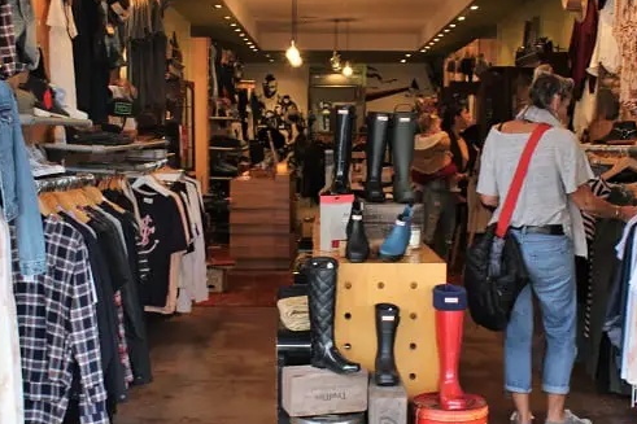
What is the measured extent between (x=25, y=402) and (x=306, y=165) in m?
10.8

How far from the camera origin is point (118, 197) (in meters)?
4.94

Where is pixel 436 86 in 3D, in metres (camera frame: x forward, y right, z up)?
(17.50, 2.46, 2.63)

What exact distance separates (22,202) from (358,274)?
4.27 feet

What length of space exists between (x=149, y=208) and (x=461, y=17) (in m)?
7.01

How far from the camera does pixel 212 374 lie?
5162 millimetres

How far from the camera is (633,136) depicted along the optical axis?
5.90m

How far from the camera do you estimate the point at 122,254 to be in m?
4.09

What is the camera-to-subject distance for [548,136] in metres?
3.86

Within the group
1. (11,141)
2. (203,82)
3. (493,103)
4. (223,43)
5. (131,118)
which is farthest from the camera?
(223,43)

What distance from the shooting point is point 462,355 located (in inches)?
223

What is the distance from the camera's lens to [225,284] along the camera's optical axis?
7.73 m

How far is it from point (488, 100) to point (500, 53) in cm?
318

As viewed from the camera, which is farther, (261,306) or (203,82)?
(203,82)

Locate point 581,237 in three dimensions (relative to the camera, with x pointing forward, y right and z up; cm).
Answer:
(410, 129, -13)

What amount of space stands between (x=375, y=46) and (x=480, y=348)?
11.4 metres

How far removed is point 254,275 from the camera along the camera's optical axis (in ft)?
27.8

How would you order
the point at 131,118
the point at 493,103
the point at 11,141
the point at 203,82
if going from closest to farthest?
1. the point at 11,141
2. the point at 131,118
3. the point at 493,103
4. the point at 203,82

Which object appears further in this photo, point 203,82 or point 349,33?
point 349,33

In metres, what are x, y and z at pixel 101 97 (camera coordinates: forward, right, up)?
(5.66, -1.43, 0.76)

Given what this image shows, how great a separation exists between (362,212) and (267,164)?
5.84m

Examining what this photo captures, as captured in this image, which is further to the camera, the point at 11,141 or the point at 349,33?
the point at 349,33

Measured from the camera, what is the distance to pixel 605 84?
20.9ft
